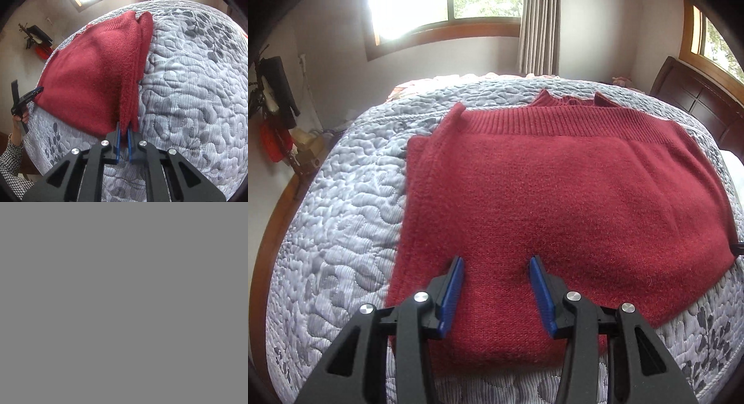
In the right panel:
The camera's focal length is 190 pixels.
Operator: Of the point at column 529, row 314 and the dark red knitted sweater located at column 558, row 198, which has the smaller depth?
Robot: the point at column 529, row 314
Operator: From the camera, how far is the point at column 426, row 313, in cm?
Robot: 6.7 centimetres
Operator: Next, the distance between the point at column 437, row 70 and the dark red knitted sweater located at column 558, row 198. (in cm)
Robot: 179.3 centimetres
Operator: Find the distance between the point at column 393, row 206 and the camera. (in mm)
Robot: 160 millimetres
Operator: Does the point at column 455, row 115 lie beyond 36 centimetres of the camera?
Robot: nope
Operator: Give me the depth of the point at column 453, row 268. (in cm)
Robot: 10.1 centimetres
